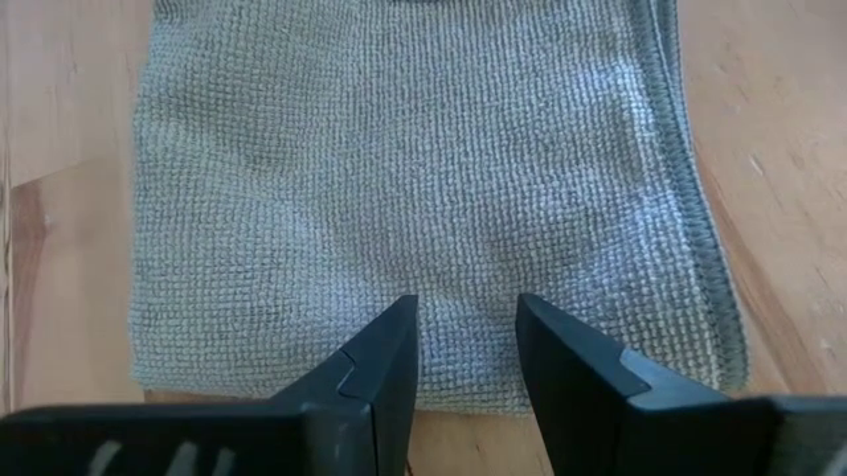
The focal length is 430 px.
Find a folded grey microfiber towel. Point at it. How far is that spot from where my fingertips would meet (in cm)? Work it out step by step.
Where the fingertips would meet: pixel (470, 312), depth ≈ 10.9 cm
Folded grey microfiber towel: pixel (424, 198), depth ≈ 12.5 cm
Ahead = object depth - fingertip depth = 12.5 - 10.9 = 1.6 cm
Right of the fingertips ≈ -1.2 cm
Down from the fingertips ≈ -3.0 cm
Total distance = sqrt(ahead^2 + right^2 + down^2) = sqrt(1.6^2 + (-1.2)^2 + (-3.0)^2) = 3.6 cm
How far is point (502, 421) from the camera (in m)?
0.116
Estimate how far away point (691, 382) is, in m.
0.063
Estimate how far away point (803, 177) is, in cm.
12.2
